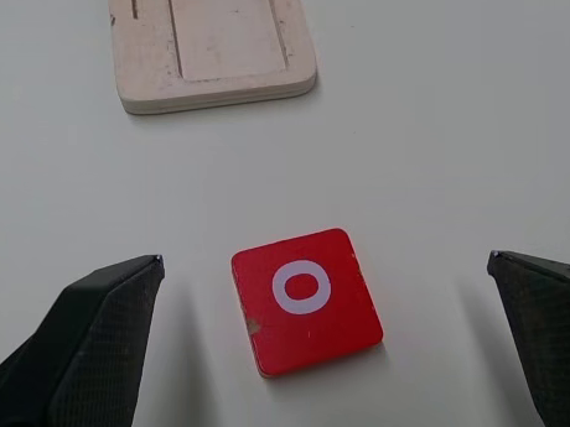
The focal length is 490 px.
the spot at pixel (164, 55) camera depth	15 cm
the spot at pixel (221, 352) z distance from camera	12 cm
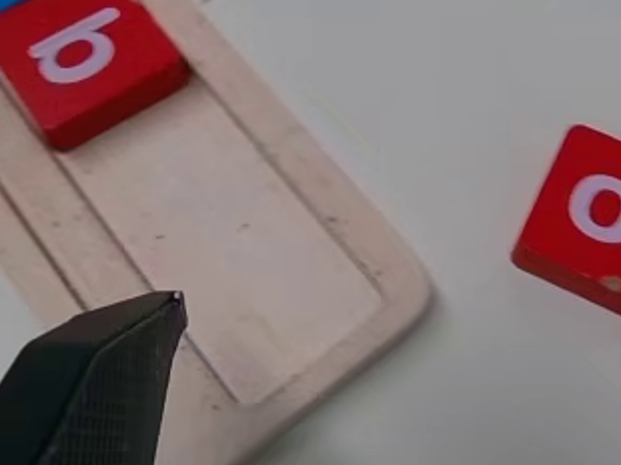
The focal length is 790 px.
the spot at pixel (83, 173) camera depth	16 cm
the spot at pixel (137, 5) z distance from camera	17 cm
